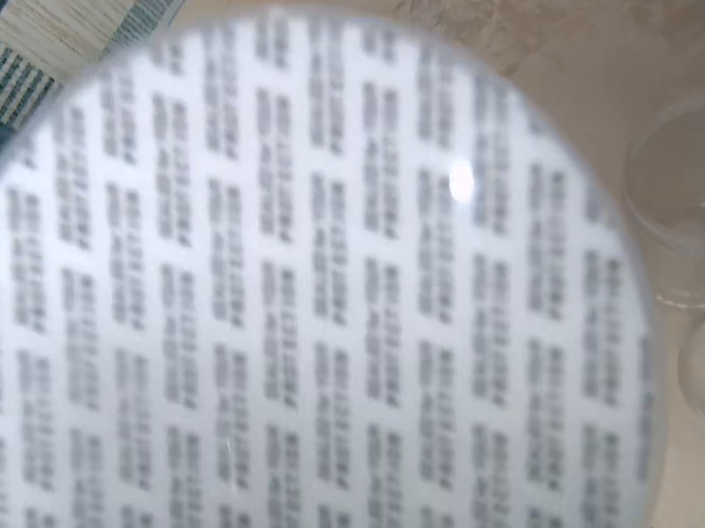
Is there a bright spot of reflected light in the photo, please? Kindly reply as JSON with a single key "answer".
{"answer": "yes"}

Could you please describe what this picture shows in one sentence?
A blurry close-up shows a round white disc covered in repeated grey printed text, on a beige surface with some clear round items at the right and a blue and cream striped item in the top left corner.

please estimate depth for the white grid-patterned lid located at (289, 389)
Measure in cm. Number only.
6.5

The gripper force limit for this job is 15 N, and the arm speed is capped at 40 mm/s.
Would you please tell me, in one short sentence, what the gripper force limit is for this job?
The gripper force limit is 15 N.

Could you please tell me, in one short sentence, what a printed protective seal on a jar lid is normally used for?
It is normally used to keep the contents fresh and show whether the jar has been opened.

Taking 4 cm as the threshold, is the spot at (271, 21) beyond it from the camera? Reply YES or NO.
YES.

